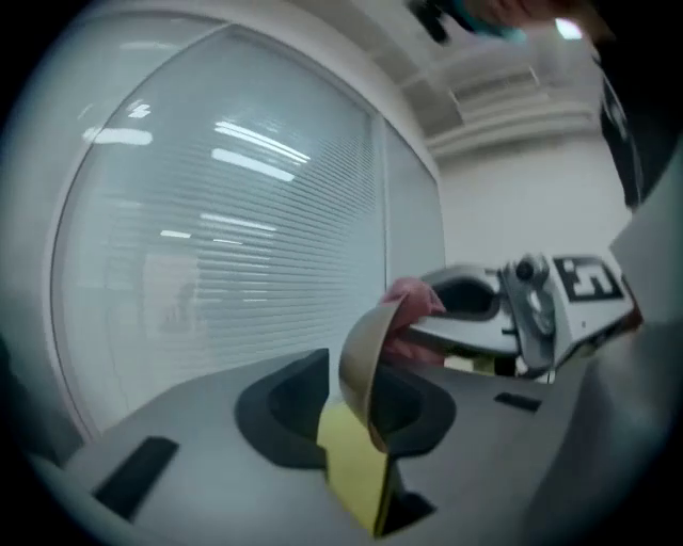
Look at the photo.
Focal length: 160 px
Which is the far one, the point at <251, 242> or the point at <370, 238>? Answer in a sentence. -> It would be the point at <370, 238>.
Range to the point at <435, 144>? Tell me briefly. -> Around 133.7 centimetres.
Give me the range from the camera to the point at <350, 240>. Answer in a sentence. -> Its depth is about 60.0 centimetres.
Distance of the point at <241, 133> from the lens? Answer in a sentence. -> That's 33.4 centimetres.
